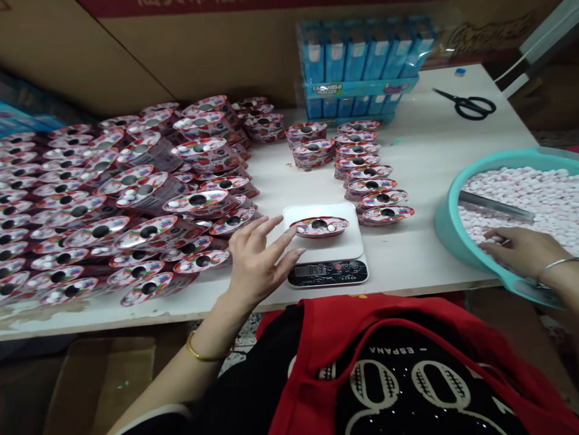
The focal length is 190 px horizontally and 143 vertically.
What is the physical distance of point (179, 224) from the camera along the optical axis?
0.984 ft

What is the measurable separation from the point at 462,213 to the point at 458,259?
0.119 m

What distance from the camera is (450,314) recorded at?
0.429ft

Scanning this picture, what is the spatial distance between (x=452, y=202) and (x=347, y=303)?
0.246 meters

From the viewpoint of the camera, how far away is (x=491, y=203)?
283 mm

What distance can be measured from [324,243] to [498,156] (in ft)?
1.139

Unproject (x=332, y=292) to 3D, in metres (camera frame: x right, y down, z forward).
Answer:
(0.082, 0.182, 0.339)

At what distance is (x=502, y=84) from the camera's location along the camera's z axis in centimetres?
44.2

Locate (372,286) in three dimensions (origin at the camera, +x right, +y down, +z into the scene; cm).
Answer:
(15.5, 16.9, 32.8)

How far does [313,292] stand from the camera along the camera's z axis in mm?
343

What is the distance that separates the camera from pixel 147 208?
0.340m

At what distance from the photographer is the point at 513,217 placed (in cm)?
29.9

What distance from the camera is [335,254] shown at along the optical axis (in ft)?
1.087

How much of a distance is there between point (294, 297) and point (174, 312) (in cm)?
22.9

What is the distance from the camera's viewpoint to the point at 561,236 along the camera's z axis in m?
0.256

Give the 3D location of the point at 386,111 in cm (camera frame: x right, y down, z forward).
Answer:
(22.9, -32.7, 41.0)

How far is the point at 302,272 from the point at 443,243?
0.925 feet
